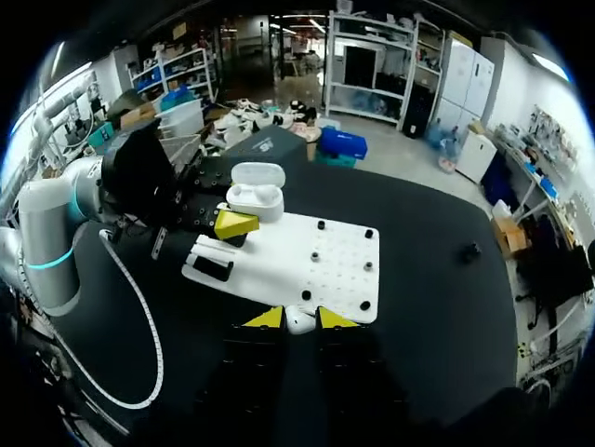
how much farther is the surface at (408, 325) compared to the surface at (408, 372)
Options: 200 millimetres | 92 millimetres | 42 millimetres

42 millimetres

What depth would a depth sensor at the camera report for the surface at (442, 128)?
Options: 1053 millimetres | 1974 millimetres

1974 millimetres

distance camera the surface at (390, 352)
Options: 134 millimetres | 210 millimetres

210 millimetres

